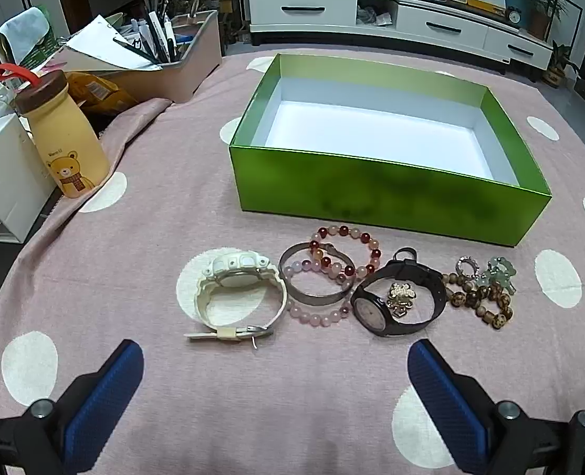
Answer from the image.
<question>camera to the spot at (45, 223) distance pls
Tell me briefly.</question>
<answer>The camera depth at the spot at (45, 223) is 26.7 cm.</answer>
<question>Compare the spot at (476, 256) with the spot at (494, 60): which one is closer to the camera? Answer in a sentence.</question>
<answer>Of the spot at (494, 60) and the spot at (476, 256), the one nearer the lens is the spot at (476, 256).</answer>
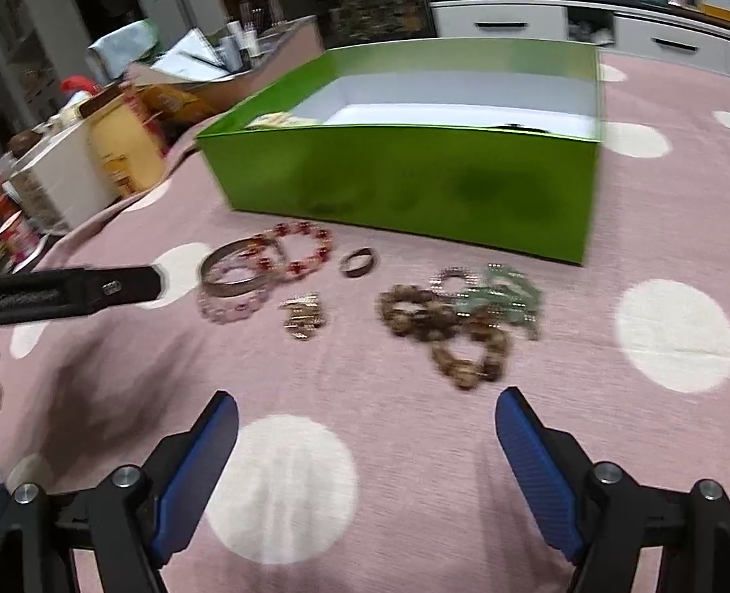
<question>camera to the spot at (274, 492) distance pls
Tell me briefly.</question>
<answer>The camera depth at the spot at (274, 492) is 15.0 cm.</answer>
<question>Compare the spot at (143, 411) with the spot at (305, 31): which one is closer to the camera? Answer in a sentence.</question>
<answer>Of the spot at (305, 31) and the spot at (143, 411), the one nearer the lens is the spot at (143, 411).</answer>
